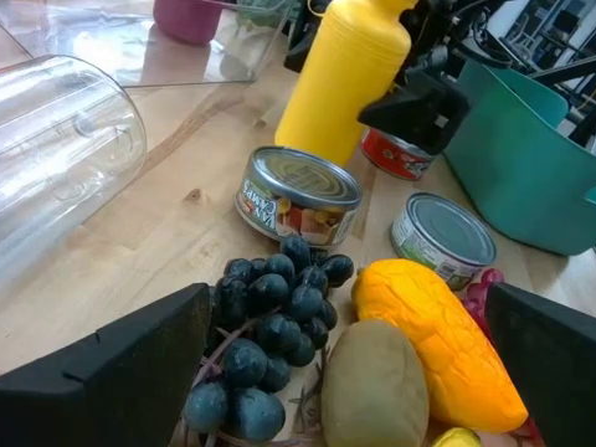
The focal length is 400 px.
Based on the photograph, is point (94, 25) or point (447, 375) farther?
point (94, 25)

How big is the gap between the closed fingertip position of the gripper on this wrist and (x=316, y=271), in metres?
0.109

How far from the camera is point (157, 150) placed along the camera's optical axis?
303 millimetres

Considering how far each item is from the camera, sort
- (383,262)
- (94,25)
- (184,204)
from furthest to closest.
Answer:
(94,25)
(184,204)
(383,262)

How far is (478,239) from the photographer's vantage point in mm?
332

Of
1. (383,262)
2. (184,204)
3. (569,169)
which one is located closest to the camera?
(383,262)

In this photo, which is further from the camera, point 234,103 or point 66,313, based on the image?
point 234,103

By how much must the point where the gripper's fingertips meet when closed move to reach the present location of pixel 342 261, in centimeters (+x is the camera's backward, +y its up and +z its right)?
(-13.0, -0.2, 1.1)

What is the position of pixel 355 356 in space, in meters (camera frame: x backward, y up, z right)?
(-0.186, -0.062, 0.027)

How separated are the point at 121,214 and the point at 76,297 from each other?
2.52 inches

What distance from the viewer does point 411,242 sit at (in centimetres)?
31.0

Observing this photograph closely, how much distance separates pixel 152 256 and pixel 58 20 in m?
0.303

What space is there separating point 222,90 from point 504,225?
1.111 feet

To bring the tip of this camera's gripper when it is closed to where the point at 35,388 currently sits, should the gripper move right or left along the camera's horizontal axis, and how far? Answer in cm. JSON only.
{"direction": "left", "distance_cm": 5.1}

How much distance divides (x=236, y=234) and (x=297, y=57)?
0.171m

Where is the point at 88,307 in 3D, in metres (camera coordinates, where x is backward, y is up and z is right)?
(-0.193, -0.040, -0.099)

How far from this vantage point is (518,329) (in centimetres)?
9.1

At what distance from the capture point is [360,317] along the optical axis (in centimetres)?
24.3

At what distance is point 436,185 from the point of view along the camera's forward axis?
0.462 m

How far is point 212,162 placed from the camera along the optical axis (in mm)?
320

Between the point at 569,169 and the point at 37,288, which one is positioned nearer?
the point at 37,288

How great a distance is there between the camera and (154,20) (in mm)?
479

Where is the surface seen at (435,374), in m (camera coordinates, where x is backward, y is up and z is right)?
(-0.205, -0.078, 0.071)

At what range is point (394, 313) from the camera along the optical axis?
22.2 cm

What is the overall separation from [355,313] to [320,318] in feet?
0.182

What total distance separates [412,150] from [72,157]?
31.8cm

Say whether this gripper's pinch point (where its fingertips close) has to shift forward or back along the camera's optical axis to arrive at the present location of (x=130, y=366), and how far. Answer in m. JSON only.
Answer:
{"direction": "back", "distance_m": 0.039}
